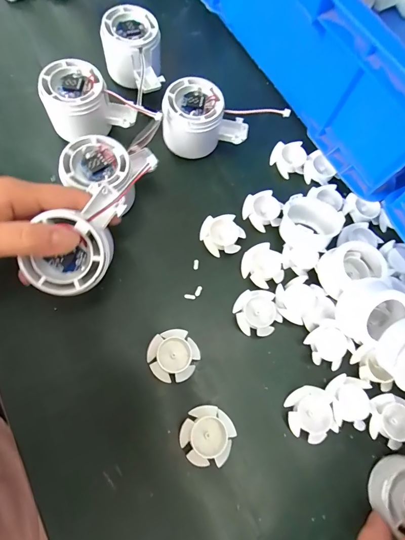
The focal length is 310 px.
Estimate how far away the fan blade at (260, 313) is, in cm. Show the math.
Endpoints: (233, 314), (280, 314)
Real size ≈ 4.1 cm
Apparent size = 280 − 233 = 47 px
Distance = focal length × real size / apparent size = 310 × 4.1 / 47 = 27.0 cm
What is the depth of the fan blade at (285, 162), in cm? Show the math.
Endpoints: (287, 143), (287, 179)
Real size ≈ 4.0 cm
Apparent size = 179 − 143 = 36 px
Distance = focal length × real size / apparent size = 310 × 4.0 / 36 = 34.4 cm
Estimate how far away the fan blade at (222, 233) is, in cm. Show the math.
Endpoints: (199, 237), (246, 237)
Real size ≈ 4.6 cm
Apparent size = 246 − 199 = 47 px
Distance = focal length × real size / apparent size = 310 × 4.6 / 47 = 30.3 cm
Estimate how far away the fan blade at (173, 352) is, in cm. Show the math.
Endpoints: (177, 328), (177, 383)
Real size ≈ 4.5 cm
Apparent size = 383 − 328 = 55 px
Distance = focal length × real size / apparent size = 310 × 4.5 / 55 = 25.4 cm
